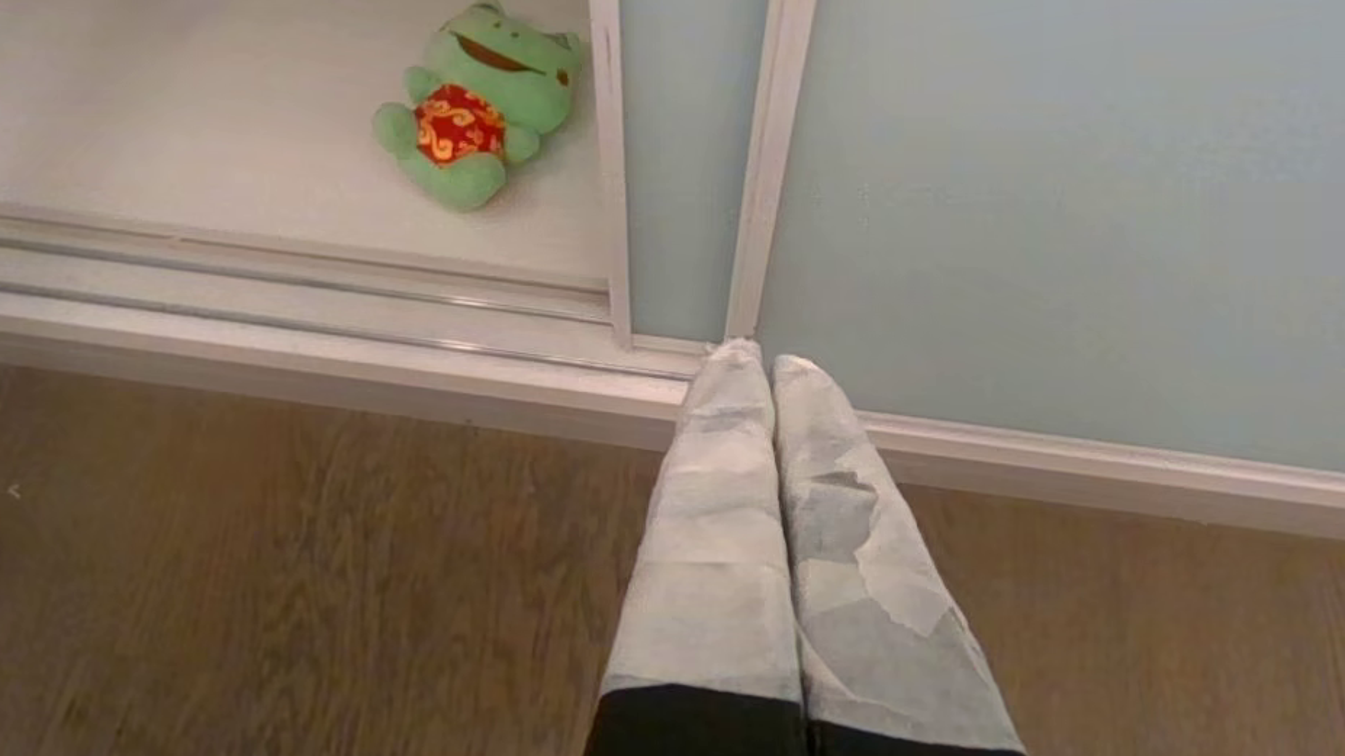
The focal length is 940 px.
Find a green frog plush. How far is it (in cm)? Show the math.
Location: (494, 80)
Opposite edges: (414, 179), (539, 30)
Size in pixels = sqrt((539 - 414)^2 + (179 - 30)^2) = 194 px
Actual size ≈ 15.8 cm
Distance = focal length * actual size / size in pixels = 940 * 15.8 / 194 = 76.6 cm
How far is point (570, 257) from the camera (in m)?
0.750
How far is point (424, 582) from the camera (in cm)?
71.2
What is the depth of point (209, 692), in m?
0.672
